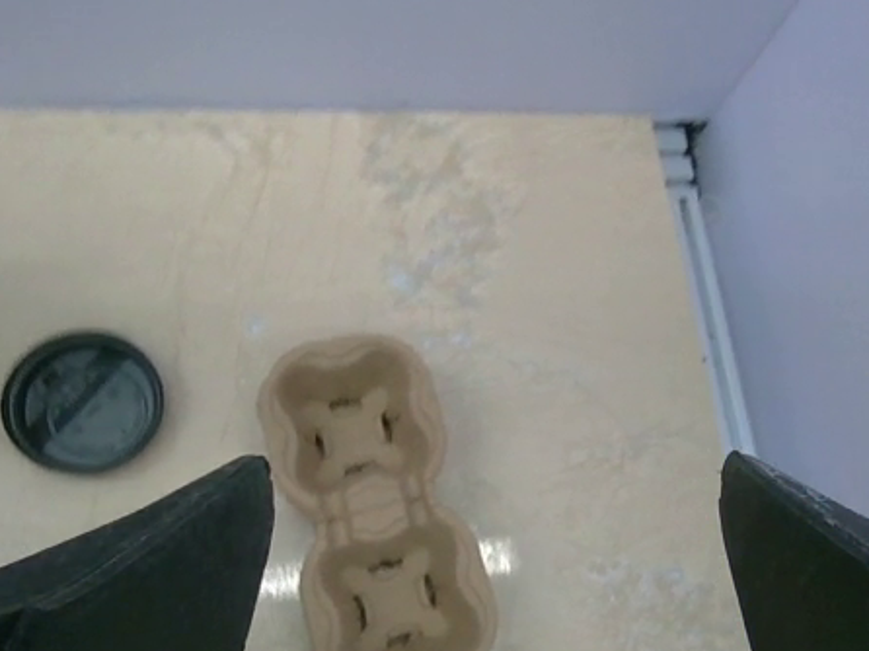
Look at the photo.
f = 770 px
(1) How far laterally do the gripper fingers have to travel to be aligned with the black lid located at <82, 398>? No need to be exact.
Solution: Left: 27 cm
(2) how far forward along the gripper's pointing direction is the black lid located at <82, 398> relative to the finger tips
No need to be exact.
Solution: 22 cm
